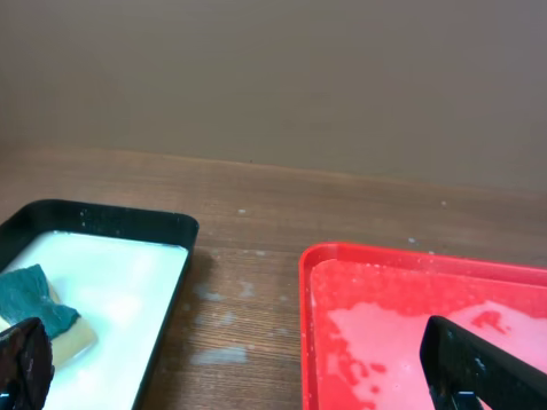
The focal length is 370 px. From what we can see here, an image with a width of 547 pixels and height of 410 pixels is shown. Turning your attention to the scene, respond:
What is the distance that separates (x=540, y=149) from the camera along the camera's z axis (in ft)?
1.960

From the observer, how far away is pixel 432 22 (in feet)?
1.657

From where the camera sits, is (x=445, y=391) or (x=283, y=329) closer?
(x=445, y=391)

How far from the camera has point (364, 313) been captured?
0.346 metres

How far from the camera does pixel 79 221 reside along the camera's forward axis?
1.260 ft

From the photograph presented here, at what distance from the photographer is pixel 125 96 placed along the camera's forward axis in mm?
566

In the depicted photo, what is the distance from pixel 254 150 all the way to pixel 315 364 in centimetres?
38.5

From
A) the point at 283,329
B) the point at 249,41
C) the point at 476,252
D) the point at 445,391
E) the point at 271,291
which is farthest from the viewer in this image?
the point at 249,41

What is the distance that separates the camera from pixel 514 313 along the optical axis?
14.61 inches

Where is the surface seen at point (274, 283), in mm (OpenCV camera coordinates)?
(0, 77, 368)

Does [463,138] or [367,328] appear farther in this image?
[463,138]

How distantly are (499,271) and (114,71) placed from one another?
0.569 m

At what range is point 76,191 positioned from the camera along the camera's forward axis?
477mm

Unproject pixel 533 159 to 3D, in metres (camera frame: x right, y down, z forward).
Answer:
(0.396, -0.069, 0.607)

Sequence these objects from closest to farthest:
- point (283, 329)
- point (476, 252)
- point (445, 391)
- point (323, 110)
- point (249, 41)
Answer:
point (445, 391) → point (283, 329) → point (476, 252) → point (249, 41) → point (323, 110)

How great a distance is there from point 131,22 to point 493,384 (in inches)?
22.95

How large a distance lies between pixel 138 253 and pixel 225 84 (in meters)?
0.298

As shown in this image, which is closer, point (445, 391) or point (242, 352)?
point (445, 391)

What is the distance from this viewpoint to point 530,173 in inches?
24.35

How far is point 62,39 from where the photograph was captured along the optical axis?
0.525m

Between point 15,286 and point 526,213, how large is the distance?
63.5 centimetres

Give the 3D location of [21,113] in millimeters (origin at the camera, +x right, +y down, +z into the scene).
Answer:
(-423, -153, 583)

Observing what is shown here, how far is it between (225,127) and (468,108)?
358 millimetres
